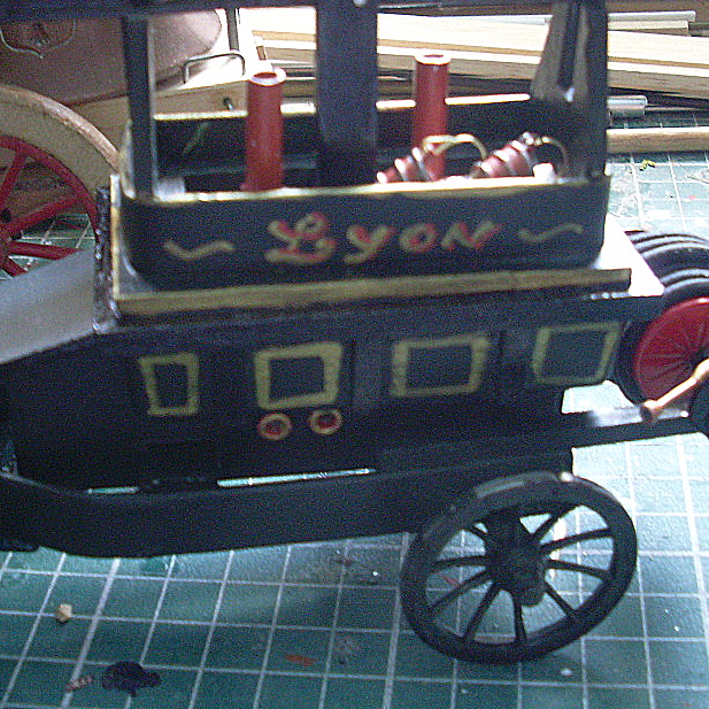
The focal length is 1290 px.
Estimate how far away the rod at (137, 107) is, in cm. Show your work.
Opposite edges: (134, 17), (148, 198)
Actual span ~ 2.2 cm
Apparent span = sqrt((148 - 134)**2 + (198 - 17)**2) = 182 px
Distance from the camera = focal length * actual span / apparent span = 1290 * 2.2 / 182 = 15.6 cm
